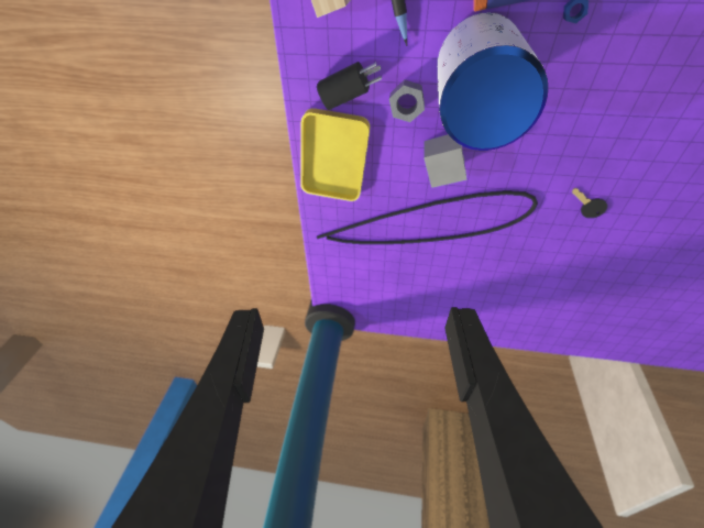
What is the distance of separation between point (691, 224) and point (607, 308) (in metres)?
0.16

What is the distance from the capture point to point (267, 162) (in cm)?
130.6

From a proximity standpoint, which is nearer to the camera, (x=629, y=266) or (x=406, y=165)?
(x=406, y=165)

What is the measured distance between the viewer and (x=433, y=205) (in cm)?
45.2

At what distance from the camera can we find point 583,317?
559 mm

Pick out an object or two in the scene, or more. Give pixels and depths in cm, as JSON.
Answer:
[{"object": "charger", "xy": [345, 85], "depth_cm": 34.8}, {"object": "block", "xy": [443, 161], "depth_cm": 37.5}, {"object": "tray", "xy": [333, 153], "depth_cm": 42.6}, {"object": "nut", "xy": [411, 111], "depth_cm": 37.0}, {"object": "can", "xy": [488, 83], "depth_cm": 25.3}, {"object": "key", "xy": [591, 205], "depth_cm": 42.2}]

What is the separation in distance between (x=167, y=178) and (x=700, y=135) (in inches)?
59.87

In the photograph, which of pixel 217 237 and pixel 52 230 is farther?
pixel 52 230

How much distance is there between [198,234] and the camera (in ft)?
5.32

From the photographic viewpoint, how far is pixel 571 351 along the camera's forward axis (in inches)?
24.46

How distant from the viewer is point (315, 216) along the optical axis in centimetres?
50.0

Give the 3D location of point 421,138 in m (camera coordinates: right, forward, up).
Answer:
(0.077, 0.400, 0.138)

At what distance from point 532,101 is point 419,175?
0.18m

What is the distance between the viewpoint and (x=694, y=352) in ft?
1.89

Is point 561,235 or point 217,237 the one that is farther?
point 217,237

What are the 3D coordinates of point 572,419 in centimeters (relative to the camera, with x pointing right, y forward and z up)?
(137.1, 226.7, -96.7)

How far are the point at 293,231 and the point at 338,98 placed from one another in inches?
46.69

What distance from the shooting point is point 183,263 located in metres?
1.78
